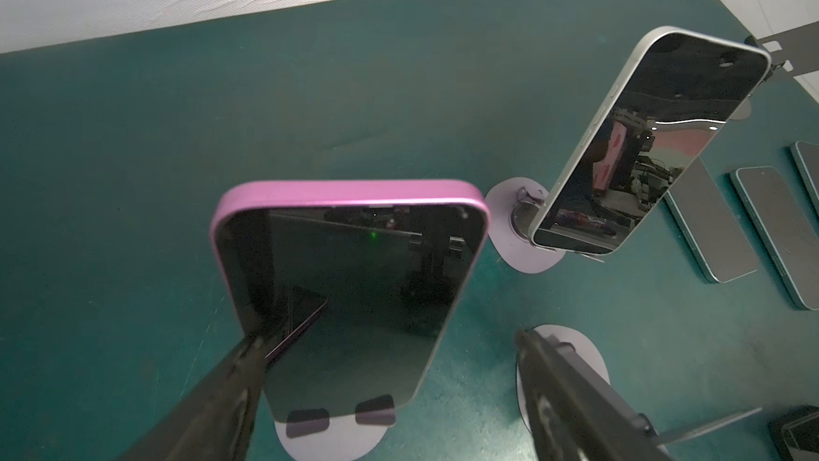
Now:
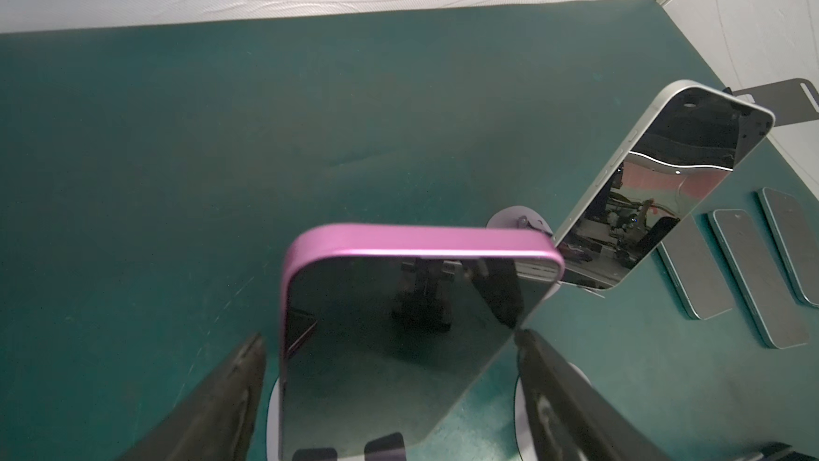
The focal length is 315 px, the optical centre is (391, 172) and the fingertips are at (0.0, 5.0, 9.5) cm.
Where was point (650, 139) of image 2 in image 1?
[631, 94]
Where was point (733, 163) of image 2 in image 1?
[727, 115]
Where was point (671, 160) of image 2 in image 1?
[657, 116]
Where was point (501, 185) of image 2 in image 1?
[502, 159]
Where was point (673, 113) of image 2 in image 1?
[653, 64]
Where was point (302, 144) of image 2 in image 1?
[296, 132]
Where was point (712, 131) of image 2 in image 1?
[701, 82]
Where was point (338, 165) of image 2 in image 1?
[332, 150]
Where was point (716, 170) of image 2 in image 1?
[708, 124]
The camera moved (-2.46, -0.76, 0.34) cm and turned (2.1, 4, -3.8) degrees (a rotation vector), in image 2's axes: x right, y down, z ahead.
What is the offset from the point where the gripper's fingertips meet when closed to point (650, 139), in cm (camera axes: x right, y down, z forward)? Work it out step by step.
Match in image 1: (631, 94)
Lens distortion: small
Corrected for the turn = (631, 94) rotated by (-2.1, -4, 3.8) degrees = (600, 124)
Parallax in x = 600 − 650 = -50 px
Pixels from centre = 600 − 391 = 209 px
Depth = (focal length × move right − pixels from centre × move ahead) ÷ parallax = (315 × (-2.46) − 209 × 0.34) ÷ (-50) = (-774.9 − 71.06) ÷ (-50) = -845.96 ÷ (-50) = 16.9 cm
Right of the camera = (x − centre x) × depth ÷ focal length = (650 − 391) × 16.9 ÷ 315 = 13.9 cm
Down from the camera = (y − centre y) × depth ÷ focal length = (139 − 172) × 16.9 ÷ 315 = -1.8 cm
Offset = (right, down, depth) − fingertips = (13.9, -1.8, 16.9) − (0.0, 5.0, 9.5) = (13.9, -6.8, 7.4) cm
Would closing now pinch that exact spot? no
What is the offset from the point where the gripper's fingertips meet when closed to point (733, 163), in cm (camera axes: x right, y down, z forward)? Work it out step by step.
Match in image 1: (727, 115)
Lens distortion: small
Corrected for the turn = (727, 115) rotated by (-2.1, -4, 3.8) degrees = (684, 150)
Parallax in x = 684 − 733 = -49 px
Pixels from centre = 684 − 391 = 293 px
Depth = (focal length × move right − pixels from centre × move ahead) ÷ parallax = (315 × (-2.46) − 293 × 0.34) ÷ (-49) = (-774.9 − 99.62) ÷ (-49) = -874.52 ÷ (-49) = 17.8 cm
Right of the camera = (x − centre x) × depth ÷ focal length = (733 − 391) × 17.8 ÷ 315 = 19.3 cm
Down from the camera = (y − centre y) × depth ÷ focal length = (163 − 172) × 17.8 ÷ 315 = -0.5 cm
Offset = (right, down, depth) − fingertips = (19.3, -0.5, 17.8) − (0.0, 5.0, 9.5) = (19.3, -5.5, 8.3) cm
Would closing now pinch that exact spot? no
